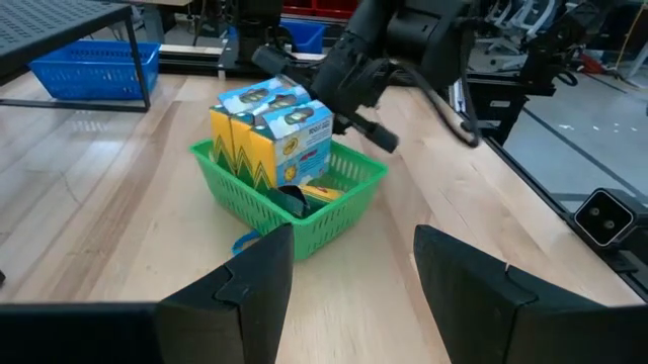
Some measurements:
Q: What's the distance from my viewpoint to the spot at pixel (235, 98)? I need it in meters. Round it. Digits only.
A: 0.27
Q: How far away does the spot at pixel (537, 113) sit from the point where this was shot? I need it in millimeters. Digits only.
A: 2951
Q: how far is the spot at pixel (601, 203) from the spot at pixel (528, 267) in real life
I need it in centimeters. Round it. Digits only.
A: 10
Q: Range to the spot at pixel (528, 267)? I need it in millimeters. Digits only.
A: 301
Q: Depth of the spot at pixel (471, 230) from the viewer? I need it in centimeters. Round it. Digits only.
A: 33
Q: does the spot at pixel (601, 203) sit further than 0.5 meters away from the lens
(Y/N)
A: N.
